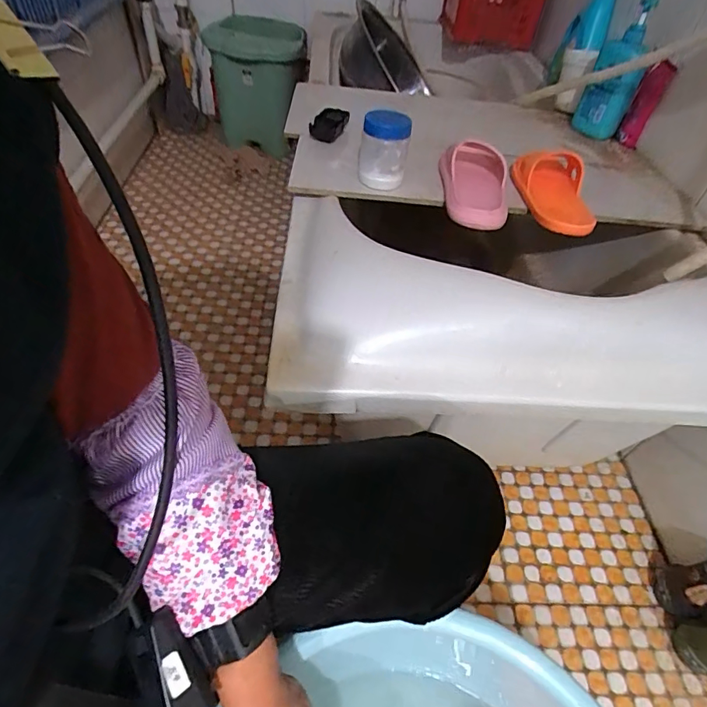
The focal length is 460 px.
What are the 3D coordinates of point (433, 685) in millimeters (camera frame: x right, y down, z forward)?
(92, 386, 534)

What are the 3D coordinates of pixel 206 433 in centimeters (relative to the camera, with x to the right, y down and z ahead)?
(-10.5, 5.7, 32.9)

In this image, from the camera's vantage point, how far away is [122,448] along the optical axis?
283 millimetres

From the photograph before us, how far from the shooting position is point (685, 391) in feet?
1.689

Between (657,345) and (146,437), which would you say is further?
(657,345)

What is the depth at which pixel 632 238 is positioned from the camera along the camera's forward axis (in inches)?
32.42

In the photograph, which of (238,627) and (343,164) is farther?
(343,164)

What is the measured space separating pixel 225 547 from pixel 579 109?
106.3 centimetres

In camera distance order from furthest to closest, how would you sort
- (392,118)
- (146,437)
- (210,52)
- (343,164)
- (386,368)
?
(210,52) > (343,164) > (392,118) > (386,368) > (146,437)

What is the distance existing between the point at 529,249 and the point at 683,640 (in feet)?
2.561

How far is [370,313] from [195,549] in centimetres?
31.8

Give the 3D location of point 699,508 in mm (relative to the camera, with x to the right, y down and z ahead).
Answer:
(589, 265, 785)

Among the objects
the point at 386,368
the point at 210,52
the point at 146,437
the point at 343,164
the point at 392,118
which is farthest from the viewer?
the point at 210,52

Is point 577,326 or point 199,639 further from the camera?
point 577,326

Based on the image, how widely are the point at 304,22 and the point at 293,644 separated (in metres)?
1.591

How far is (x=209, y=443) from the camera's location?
328 millimetres

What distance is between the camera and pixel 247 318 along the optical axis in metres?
0.339

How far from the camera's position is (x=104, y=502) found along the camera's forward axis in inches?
12.17

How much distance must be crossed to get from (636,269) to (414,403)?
22.84 inches

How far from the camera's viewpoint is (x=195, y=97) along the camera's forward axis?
1611 millimetres

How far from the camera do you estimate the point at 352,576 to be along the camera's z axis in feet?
1.218

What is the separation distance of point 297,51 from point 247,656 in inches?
71.29

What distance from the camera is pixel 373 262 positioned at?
575 millimetres
